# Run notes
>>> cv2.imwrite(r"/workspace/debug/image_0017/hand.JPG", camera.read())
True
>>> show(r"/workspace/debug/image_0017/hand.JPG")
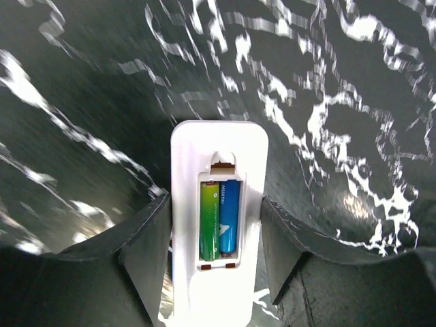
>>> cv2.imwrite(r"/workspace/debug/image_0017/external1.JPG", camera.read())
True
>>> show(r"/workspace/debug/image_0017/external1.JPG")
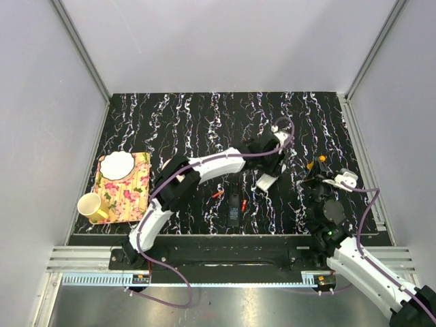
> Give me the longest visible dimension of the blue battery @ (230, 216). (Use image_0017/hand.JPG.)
about 4.3 cm
